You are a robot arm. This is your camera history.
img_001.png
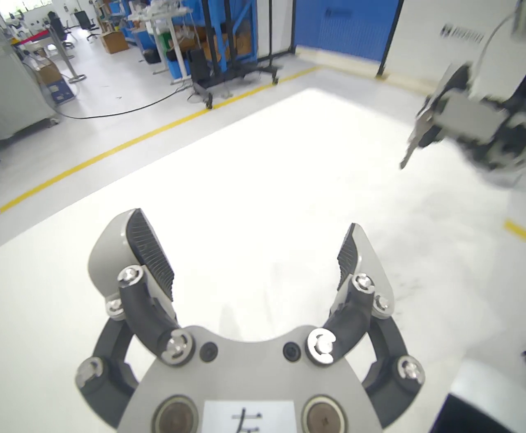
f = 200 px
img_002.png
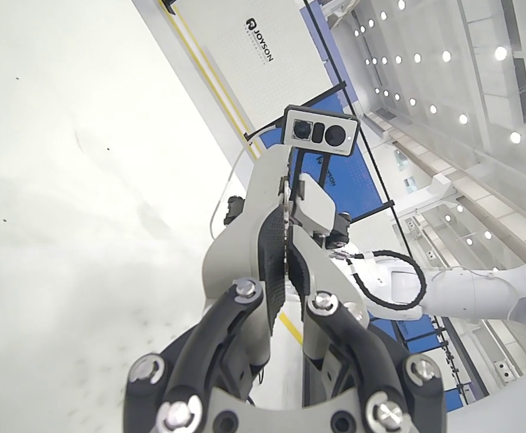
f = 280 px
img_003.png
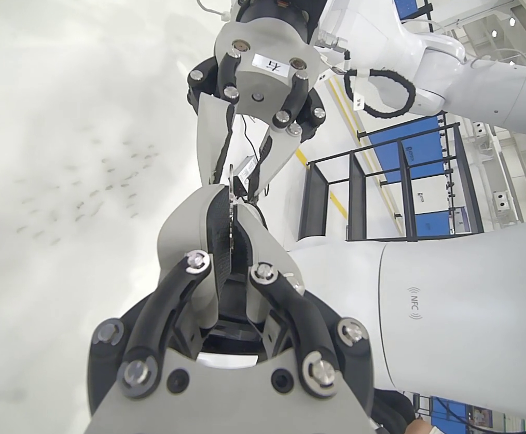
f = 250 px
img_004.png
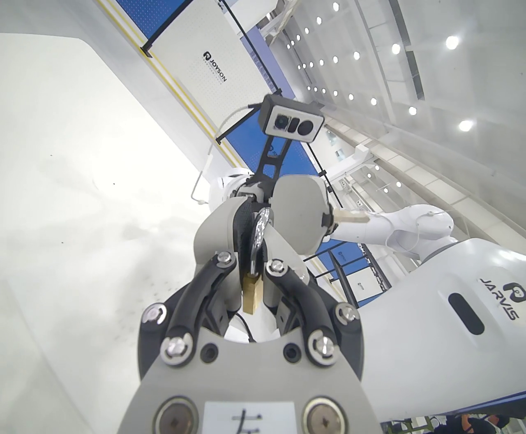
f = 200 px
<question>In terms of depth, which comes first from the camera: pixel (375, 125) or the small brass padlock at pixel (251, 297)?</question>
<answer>The small brass padlock at pixel (251, 297).</answer>
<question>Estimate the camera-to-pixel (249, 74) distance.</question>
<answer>Around 8 feet.</answer>
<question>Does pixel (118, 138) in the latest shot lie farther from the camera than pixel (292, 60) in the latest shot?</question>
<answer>No.</answer>
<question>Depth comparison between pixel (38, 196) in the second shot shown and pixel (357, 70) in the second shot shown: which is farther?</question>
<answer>Pixel (357, 70) in the second shot shown.</answer>
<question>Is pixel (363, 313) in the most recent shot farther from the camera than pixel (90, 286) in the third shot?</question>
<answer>Yes.</answer>
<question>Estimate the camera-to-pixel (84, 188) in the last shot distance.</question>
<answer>Around 1 foot.</answer>
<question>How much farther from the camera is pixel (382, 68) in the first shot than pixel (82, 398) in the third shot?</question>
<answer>7 feet.</answer>
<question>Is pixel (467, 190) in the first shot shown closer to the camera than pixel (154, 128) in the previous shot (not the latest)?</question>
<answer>No.</answer>
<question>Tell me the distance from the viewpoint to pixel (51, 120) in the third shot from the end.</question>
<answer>Around 1 foot.</answer>
